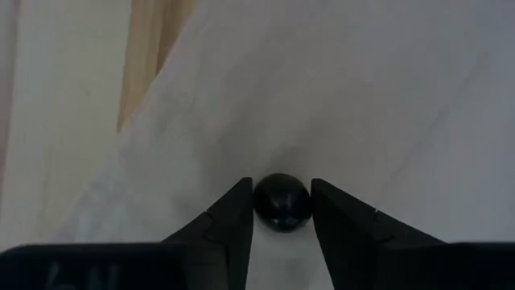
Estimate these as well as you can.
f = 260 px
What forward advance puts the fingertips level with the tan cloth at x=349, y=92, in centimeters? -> about 1.8 centimeters
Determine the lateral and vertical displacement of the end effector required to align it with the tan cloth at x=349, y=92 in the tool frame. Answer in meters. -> right by 0.029 meters; up by 0.039 meters
